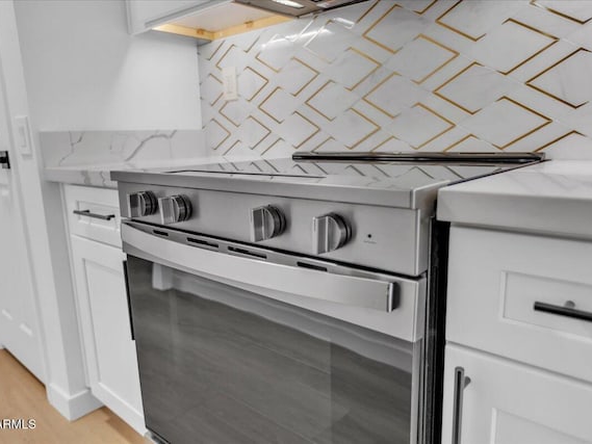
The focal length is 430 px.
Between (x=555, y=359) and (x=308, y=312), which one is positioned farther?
(x=308, y=312)

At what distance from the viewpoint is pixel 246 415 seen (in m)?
0.86

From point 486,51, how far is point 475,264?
0.71 m

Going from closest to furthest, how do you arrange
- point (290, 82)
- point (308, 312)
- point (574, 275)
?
point (574, 275)
point (308, 312)
point (290, 82)

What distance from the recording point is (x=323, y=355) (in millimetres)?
704

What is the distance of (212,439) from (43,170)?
1031mm

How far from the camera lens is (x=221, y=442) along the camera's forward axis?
923 millimetres

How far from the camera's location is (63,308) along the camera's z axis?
151 cm

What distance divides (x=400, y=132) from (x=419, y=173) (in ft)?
1.68

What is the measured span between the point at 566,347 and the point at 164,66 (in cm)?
166

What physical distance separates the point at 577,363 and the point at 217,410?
0.68 m

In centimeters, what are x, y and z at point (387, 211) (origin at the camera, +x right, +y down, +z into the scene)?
(12, -1, 58)

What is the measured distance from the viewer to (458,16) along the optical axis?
108 cm

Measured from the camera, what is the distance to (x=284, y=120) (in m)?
1.52

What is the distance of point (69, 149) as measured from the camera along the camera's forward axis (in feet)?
4.78

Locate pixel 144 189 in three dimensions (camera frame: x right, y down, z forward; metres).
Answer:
(-0.35, -0.07, 0.99)

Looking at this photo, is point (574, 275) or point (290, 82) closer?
point (574, 275)

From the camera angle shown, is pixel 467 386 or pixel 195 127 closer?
pixel 467 386

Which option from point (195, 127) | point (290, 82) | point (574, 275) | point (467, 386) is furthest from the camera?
point (195, 127)

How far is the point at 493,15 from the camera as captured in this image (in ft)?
3.37

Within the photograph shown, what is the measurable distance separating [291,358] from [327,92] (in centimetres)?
92

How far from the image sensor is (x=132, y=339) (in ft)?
3.86

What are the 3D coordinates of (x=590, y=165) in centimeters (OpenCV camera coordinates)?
(59, -11, 86)
